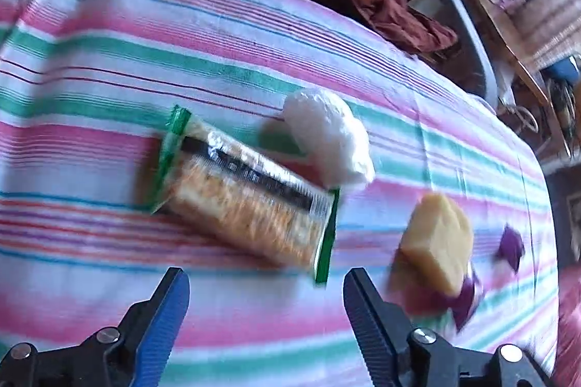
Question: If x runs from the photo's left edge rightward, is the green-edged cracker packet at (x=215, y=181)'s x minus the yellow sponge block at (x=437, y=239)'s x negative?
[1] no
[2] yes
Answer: 2

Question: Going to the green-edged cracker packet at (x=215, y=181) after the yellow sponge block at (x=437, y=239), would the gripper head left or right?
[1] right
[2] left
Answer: 2

